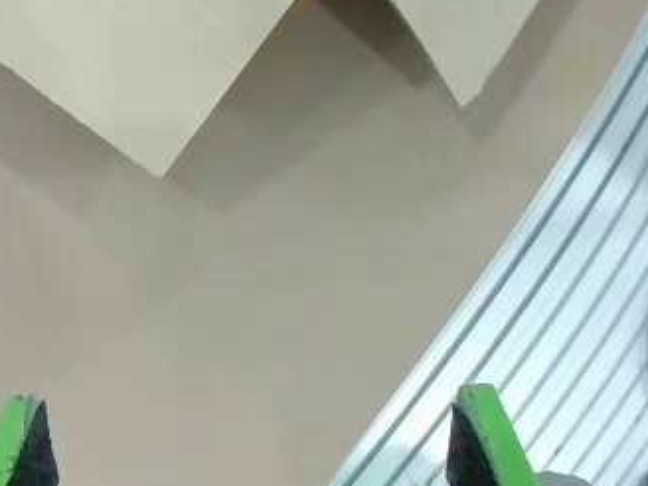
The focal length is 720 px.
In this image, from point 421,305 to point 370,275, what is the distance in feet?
0.122

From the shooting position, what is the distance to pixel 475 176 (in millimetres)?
423

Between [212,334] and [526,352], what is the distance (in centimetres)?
31.8

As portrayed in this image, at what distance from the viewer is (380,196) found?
0.410m

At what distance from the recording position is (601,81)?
0.440 metres

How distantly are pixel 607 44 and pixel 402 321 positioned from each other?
227 millimetres

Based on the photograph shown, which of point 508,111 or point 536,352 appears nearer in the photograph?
point 508,111

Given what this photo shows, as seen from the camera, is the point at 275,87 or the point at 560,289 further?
the point at 560,289

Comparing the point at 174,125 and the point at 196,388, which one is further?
the point at 196,388

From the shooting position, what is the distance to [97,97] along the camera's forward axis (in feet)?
1.042

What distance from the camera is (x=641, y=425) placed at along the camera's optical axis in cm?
63.9

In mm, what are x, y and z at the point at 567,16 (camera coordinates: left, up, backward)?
(-160, 143, -431)

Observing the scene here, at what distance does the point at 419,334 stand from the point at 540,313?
22.3 cm

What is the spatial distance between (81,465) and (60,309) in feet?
0.305

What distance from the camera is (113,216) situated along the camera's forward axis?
0.377 meters

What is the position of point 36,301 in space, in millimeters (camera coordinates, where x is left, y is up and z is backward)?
(157, -33, -371)

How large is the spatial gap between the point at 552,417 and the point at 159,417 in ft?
1.233

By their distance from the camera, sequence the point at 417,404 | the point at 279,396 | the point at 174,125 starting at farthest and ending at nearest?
the point at 417,404, the point at 279,396, the point at 174,125

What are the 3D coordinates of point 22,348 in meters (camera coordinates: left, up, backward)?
(0.166, -0.060, -0.371)

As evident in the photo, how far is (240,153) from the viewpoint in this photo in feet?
1.281

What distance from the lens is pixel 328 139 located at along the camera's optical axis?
401 mm

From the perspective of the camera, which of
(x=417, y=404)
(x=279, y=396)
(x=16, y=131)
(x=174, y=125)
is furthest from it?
(x=417, y=404)

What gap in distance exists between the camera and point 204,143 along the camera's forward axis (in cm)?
38.6
